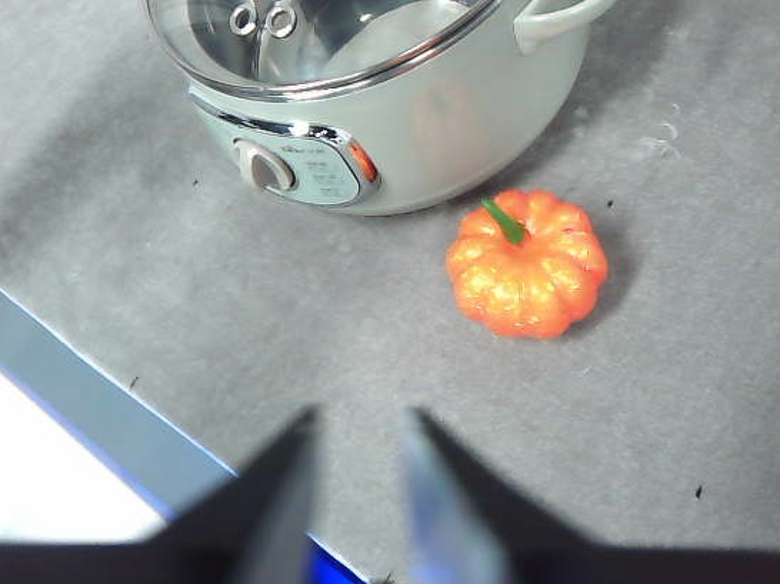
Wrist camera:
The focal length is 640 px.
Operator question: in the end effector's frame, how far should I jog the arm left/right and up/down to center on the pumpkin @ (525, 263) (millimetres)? Right by 83 mm and down by 31 mm.
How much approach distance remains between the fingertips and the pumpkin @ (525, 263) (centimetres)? 19.7 cm.
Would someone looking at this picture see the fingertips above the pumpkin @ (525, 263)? No.
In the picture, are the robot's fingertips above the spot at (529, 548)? Yes.
